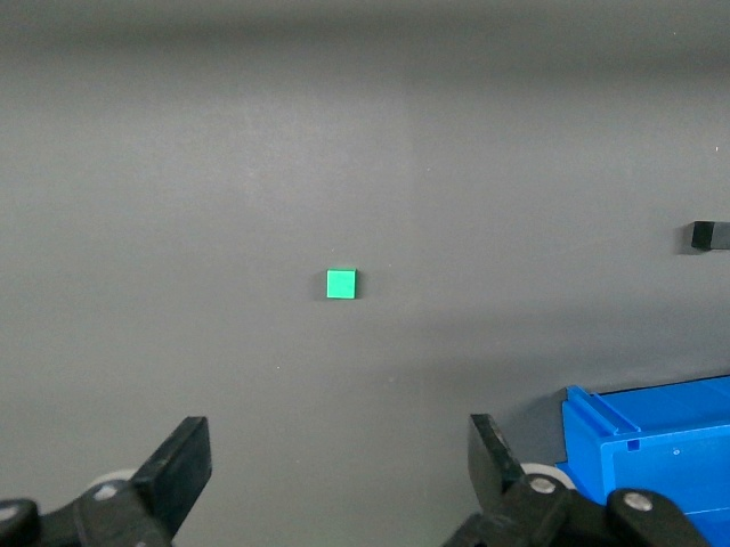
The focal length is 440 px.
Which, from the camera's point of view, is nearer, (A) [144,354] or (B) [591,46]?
(B) [591,46]

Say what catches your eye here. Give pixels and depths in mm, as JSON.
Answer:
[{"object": "green cube", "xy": [340, 285], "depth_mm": 577}, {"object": "black cube", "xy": [705, 237], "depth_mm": 579}]

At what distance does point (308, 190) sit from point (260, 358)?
242 mm

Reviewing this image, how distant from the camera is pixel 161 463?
121mm

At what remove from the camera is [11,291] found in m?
0.61

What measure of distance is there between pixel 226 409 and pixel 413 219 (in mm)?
377

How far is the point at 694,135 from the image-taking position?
57.6 cm

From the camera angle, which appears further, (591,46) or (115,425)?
(115,425)

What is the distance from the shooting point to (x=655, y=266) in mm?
599

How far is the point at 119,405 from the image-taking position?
0.63 meters

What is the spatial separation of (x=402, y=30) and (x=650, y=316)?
510 millimetres

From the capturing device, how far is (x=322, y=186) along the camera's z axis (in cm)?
58.8

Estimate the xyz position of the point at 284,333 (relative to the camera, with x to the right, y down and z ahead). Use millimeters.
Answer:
(-117, 76, 614)

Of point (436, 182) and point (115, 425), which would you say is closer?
point (436, 182)

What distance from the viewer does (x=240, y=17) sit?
56.0 cm

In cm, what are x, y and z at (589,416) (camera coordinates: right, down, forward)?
(27.7, 17.4, 55.2)

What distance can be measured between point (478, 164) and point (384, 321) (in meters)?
0.24

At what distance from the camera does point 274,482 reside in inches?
25.33
